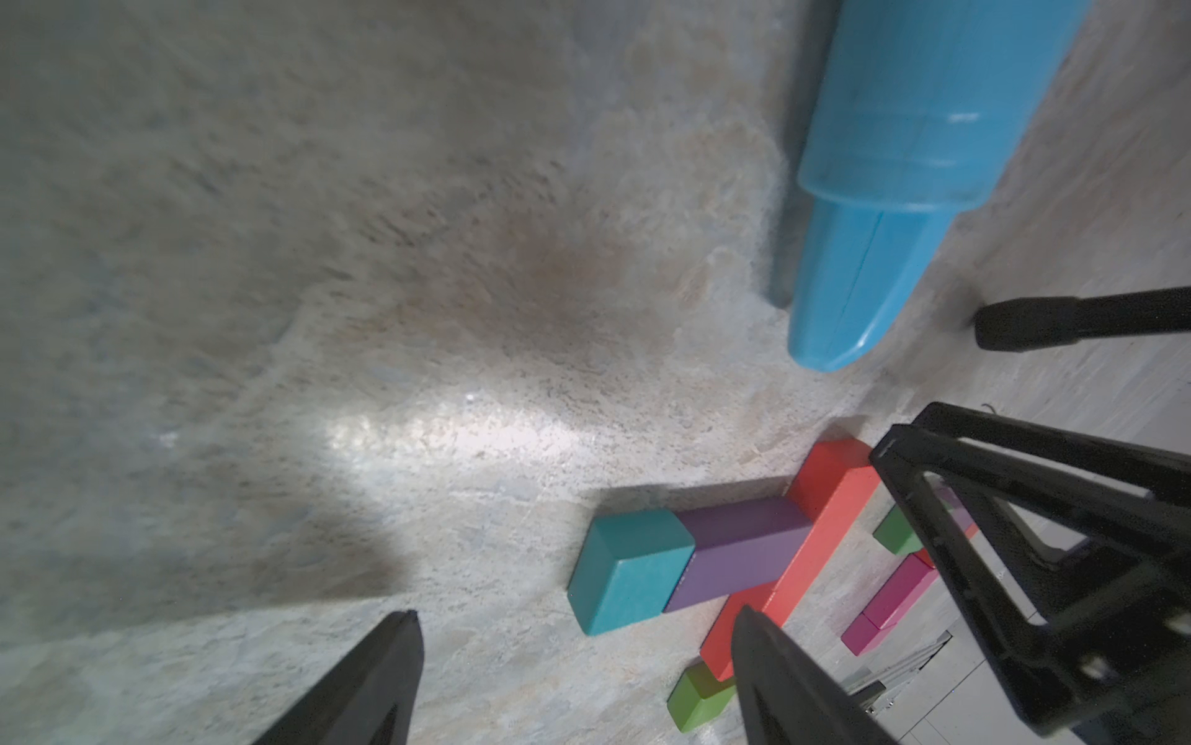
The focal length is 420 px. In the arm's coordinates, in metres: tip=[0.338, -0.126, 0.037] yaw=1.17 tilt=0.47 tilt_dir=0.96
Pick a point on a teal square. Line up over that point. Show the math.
Teal square: at (634, 566)
Where the gripper would land: (541, 543)
Error right in the image ≈ 0.021 m
Error up in the image ≈ -0.003 m
Image right, in the arm's axes = (cos(yaw), sin(yaw)) = (cos(1.17), sin(1.17)) = (0.390, 0.921)
Image up, in the arm's axes = (-sin(yaw), cos(yaw)) = (-0.921, 0.390)
Move = error right × image right + error up × image up = 0.021 × (0.390, 0.921) + (-0.003) × (-0.921, 0.390) = (0.011, 0.018) m
Target = tip + move = (0.338, -0.126) + (0.011, 0.018) = (0.349, -0.108) m
Length of the move = √(0.011² + 0.018²) = 0.021 m
Lined up before the move (within 0.02 m)? 0.021 ≥ 0.02, so no
